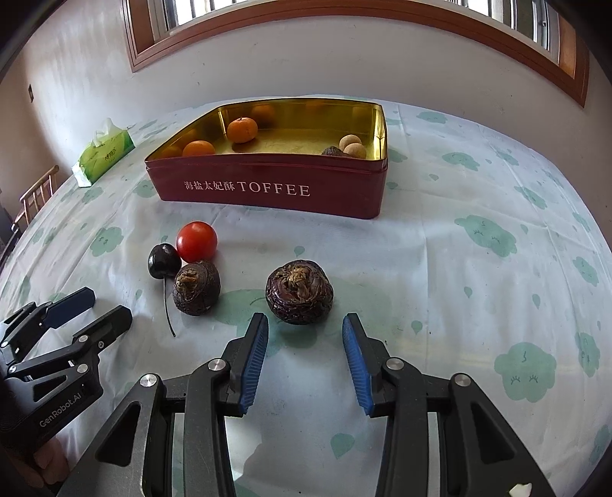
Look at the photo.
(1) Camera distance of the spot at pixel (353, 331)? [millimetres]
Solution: about 100 millimeters
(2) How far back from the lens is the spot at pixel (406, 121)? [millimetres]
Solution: about 325 millimeters
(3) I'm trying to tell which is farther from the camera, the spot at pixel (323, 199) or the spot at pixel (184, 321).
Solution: the spot at pixel (323, 199)
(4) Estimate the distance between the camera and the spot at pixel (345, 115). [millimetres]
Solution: about 267 millimeters
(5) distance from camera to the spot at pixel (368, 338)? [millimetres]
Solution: about 93 millimeters
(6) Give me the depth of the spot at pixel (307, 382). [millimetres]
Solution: about 110 millimeters
